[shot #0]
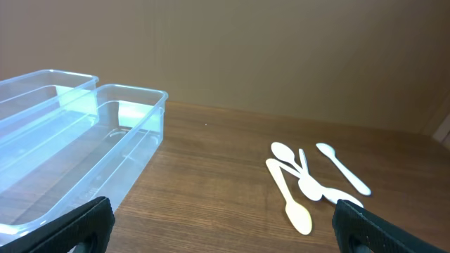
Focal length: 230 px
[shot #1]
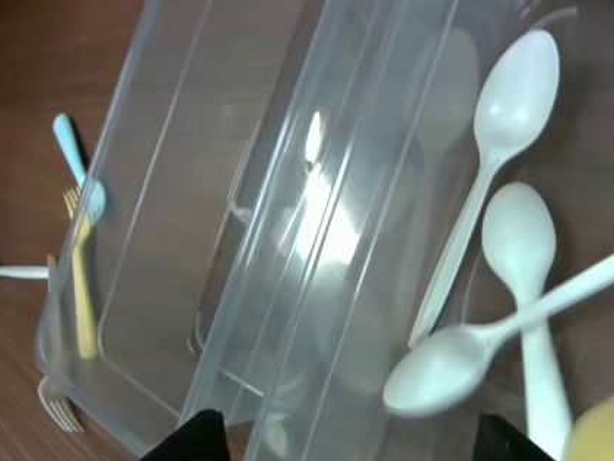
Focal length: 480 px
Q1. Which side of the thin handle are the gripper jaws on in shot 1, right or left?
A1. left

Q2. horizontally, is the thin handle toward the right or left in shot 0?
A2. right

